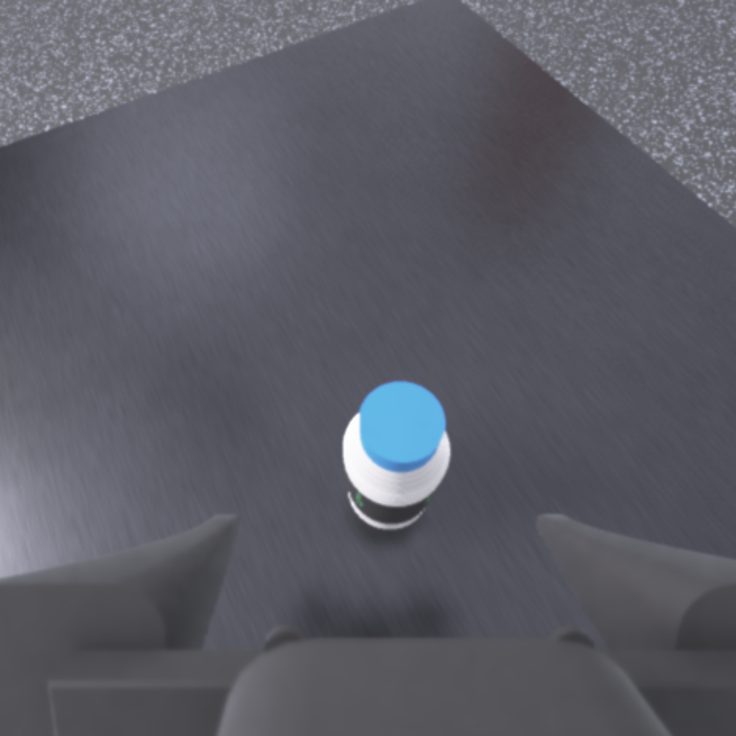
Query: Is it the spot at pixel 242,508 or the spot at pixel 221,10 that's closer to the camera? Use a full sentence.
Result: Between the spot at pixel 221,10 and the spot at pixel 242,508, the nearer to the camera turns out to be the spot at pixel 242,508.
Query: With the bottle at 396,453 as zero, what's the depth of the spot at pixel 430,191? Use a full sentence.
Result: Depth-wise, the spot at pixel 430,191 exceeds the bottle at 396,453 by 19.4 cm.
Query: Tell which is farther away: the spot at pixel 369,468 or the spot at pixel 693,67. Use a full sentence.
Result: Comparing the spot at pixel 369,468 with the spot at pixel 693,67, the object at greater depth is the spot at pixel 693,67.
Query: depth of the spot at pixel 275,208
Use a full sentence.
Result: Looking through the camera, the spot at pixel 275,208 is about 34.6 cm away.
